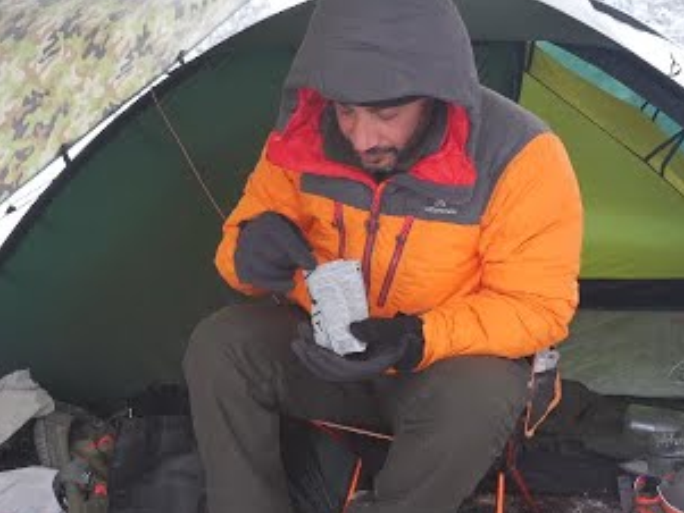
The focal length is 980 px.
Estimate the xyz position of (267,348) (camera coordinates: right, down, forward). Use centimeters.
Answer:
(-19, 23, 239)

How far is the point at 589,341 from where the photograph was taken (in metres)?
3.85

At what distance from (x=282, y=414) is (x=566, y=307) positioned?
2.57ft

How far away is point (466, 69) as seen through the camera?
223 cm

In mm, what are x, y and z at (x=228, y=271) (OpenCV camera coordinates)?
(-296, 38, 2531)

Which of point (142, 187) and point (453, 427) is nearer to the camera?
point (453, 427)

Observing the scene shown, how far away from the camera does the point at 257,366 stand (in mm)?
2382

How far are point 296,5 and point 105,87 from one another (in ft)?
3.15

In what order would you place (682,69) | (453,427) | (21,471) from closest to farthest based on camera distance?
1. (453,427)
2. (21,471)
3. (682,69)

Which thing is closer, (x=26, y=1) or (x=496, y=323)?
(x=496, y=323)

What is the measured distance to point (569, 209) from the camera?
233 cm

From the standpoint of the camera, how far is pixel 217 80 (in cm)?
334

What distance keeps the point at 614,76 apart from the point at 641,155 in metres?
0.49

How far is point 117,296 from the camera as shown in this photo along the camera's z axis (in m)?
3.30

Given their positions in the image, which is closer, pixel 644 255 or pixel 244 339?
pixel 244 339

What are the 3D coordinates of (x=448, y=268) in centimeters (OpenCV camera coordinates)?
(26, 3, 240)

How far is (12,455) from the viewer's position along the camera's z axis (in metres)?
2.82

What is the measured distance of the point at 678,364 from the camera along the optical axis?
145 inches

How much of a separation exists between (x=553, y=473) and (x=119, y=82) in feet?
7.40

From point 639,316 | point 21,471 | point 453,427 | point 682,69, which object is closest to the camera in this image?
point 453,427

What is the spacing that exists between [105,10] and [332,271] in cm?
177

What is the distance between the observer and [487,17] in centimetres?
328

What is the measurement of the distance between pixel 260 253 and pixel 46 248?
3.74 ft
